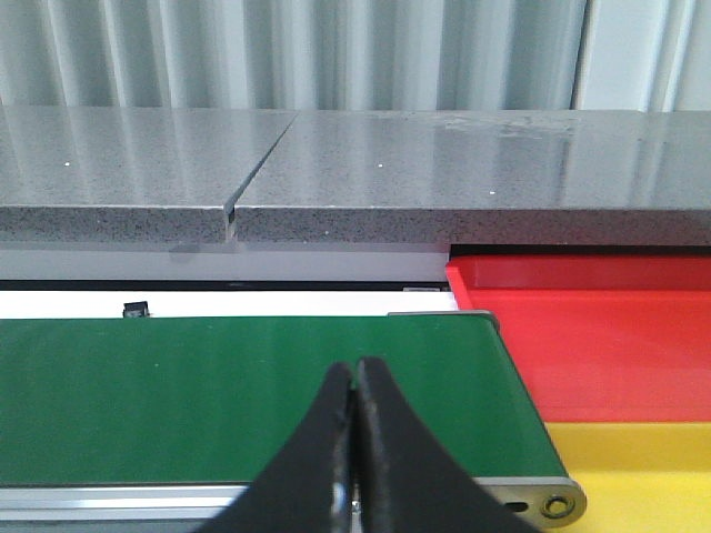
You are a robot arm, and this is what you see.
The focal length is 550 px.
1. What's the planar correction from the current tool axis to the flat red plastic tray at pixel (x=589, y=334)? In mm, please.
205 right; 168 down
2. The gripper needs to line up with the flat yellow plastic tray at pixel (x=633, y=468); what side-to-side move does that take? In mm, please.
169 right
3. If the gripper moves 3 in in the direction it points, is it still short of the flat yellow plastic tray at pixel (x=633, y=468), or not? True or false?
true
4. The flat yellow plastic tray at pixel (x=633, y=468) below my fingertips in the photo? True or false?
true
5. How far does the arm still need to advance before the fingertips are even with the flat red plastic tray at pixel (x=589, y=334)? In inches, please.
13.2
